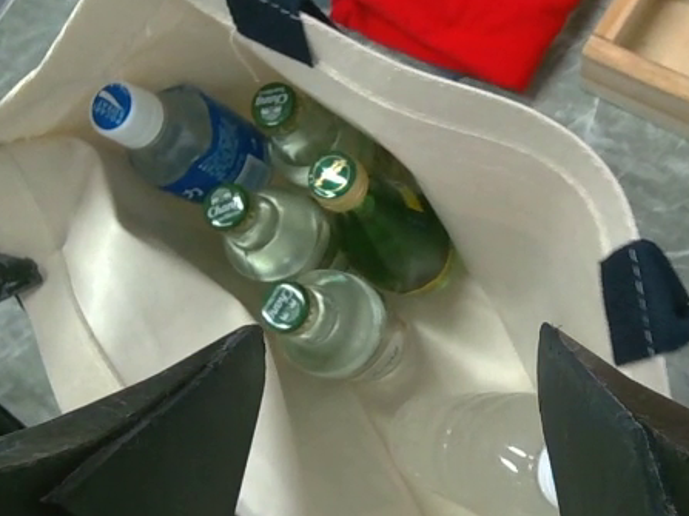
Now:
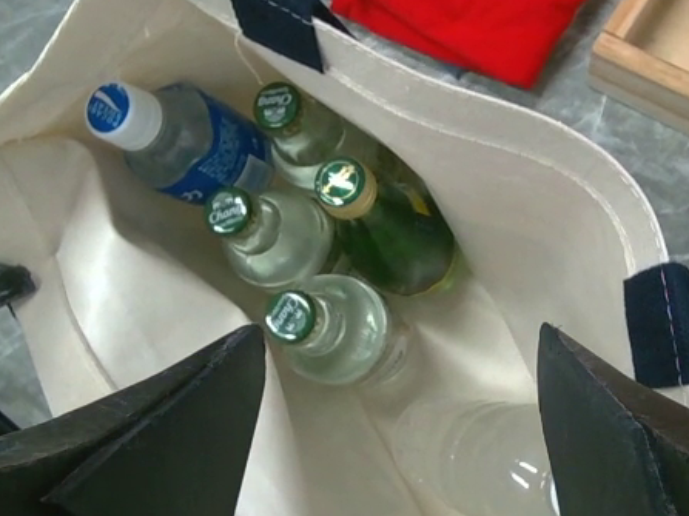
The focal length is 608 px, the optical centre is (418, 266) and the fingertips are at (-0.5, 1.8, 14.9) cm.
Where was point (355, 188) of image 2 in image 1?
[347, 181]
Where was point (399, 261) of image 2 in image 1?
[395, 257]
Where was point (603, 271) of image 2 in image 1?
[582, 256]
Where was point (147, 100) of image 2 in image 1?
[148, 99]
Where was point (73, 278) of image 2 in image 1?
[78, 269]
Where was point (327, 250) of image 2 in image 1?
[324, 246]
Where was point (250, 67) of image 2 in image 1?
[247, 66]
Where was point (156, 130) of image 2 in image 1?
[157, 128]
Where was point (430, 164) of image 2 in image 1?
[417, 155]
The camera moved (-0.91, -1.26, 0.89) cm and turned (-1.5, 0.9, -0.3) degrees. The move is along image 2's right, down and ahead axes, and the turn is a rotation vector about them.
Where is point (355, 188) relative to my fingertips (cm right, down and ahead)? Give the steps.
Same point in image 1: (347, 181)
Lens distortion: small
Corrected for the turn = (347, 181) rotated by (1.5, -0.9, 0.3) degrees = (337, 164)
Shift in y = 164 - 188 = -24 px
Pixels from centre = 164 - 266 = -102 px
Depth = (focal length × move down - pixels from centre × move ahead) / shift = (608 × (-1.26) - (-102) × 0.89) / (-24) = (-766.08 - (-90.78)) / (-24) = -675.3 / (-24) = 28.1 cm
Right of the camera = (x - centre x) × depth / focal length = (355 - 418) × 28.1 / 608 = -2.9 cm
Down from the camera = (y - centre y) × depth / focal length = (188 - 266) × 28.1 / 608 = -3.6 cm
From the fingertips = (right, down, depth) - fingertips = (-2.9, -3.6, 28.1) - (-0.5, 1.8, 14.9) = (-2.4, -5.4, 13.2) cm
If I closed now, would that point be between the fingertips? no
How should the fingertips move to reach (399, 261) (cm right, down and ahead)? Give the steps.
Same point in image 1: (395, 257)
Lens distortion: small
Corrected for the turn = (395, 257) rotated by (1.5, -0.9, 0.3) degrees = (385, 241)
Shift in y = 241 - 261 = -20 px
Pixels from centre = 241 - 266 = -25 px
Depth = (focal length × move down - pixels from centre × move ahead) / shift = (608 × (-1.26) - (-25) × 0.89) / (-20) = (-766.08 - (-22.25)) / (-20) = -743.83 / (-20) = 37.2 cm
Right of the camera = (x - centre x) × depth / focal length = (399 - 418) × 37.2 / 608 = -1.2 cm
Down from the camera = (y - centre y) × depth / focal length = (261 - 266) × 37.2 / 608 = -0.3 cm
From the fingertips = (right, down, depth) - fingertips = (-1.2, -0.3, 37.2) - (-0.5, 1.8, 14.9) = (-0.7, -2.1, 22.3) cm
If I closed now, would that point be between the fingertips? no
